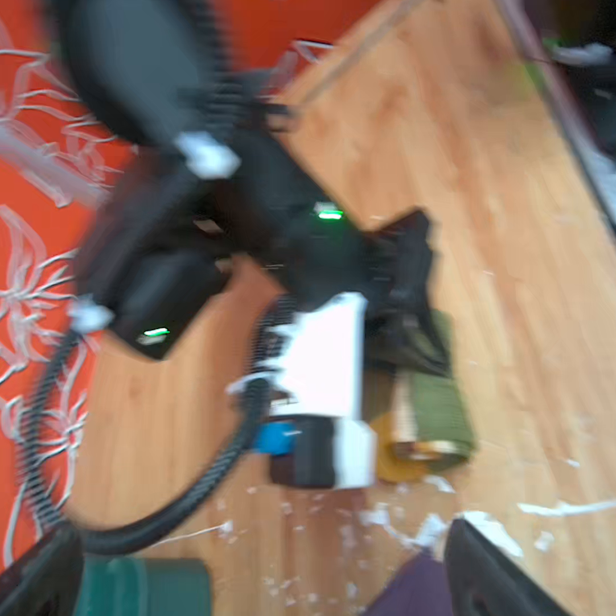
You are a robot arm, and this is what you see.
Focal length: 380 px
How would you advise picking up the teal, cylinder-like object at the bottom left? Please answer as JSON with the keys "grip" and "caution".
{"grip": "Open the fingers wide and close them gently around its curved sides", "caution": "Keep clear of the black cable looping just above it"}
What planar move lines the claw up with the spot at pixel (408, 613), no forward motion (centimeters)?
9.5 cm to the right, then 17.3 cm down
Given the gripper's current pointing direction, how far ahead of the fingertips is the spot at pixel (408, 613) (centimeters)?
7.6 cm
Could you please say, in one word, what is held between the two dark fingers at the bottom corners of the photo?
Nothing
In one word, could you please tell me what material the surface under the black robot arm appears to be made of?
Wood
